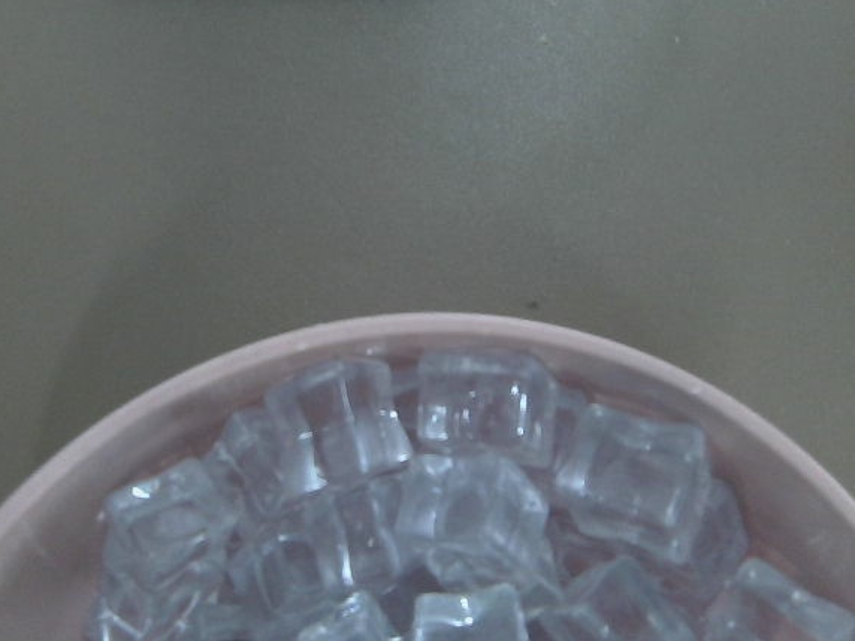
<question>check: width of the ice cube at pixel <485, 396> < 5 cm? Write 1 for yes and 0 for no.</question>
<answer>1</answer>
<question>Guess how far the ice cube at pixel <485, 396> is from the lens.</question>
<answer>Around 14.7 cm.</answer>
